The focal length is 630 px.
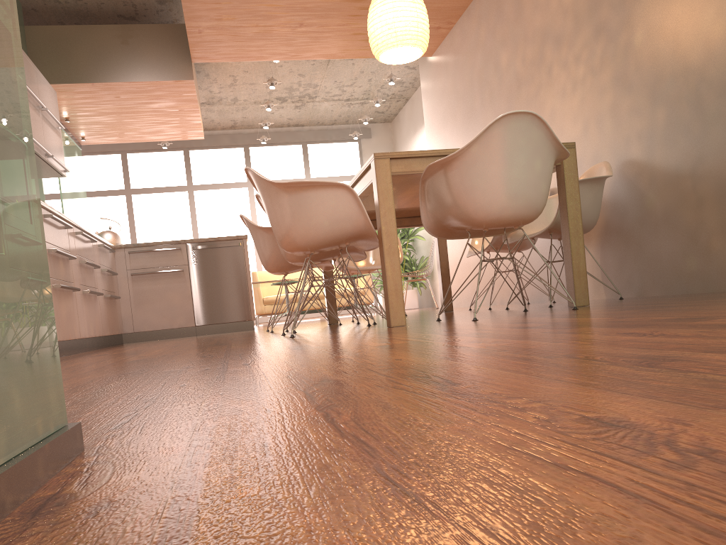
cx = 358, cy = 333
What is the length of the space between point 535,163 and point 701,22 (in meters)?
1.30

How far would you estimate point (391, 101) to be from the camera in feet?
33.4

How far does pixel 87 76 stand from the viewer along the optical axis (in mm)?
6263

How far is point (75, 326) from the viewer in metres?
4.03

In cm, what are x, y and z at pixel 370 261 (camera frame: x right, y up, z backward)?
(11, 65, -565)

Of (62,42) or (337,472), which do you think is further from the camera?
(62,42)

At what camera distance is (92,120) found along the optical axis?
7356 millimetres

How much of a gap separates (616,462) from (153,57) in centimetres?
703

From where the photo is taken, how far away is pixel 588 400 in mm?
572

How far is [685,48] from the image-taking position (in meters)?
3.24

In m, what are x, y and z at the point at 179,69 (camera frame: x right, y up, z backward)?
(-1.84, 2.71, -6.43)

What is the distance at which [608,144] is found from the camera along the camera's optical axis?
156 inches

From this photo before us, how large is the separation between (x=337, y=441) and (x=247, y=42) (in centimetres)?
642

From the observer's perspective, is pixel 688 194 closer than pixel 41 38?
Yes

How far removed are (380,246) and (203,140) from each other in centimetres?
872

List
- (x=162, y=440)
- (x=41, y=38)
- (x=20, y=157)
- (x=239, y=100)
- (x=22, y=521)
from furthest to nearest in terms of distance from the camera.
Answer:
(x=239, y=100), (x=41, y=38), (x=162, y=440), (x=20, y=157), (x=22, y=521)

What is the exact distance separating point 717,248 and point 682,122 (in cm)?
71

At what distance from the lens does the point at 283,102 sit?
31.9ft

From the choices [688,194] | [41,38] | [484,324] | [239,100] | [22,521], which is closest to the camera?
[22,521]

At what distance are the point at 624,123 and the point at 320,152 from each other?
26.1ft

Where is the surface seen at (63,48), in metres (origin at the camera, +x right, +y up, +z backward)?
(-2.93, 2.83, -6.22)

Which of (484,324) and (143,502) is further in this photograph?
(484,324)

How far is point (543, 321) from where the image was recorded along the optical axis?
2041 mm
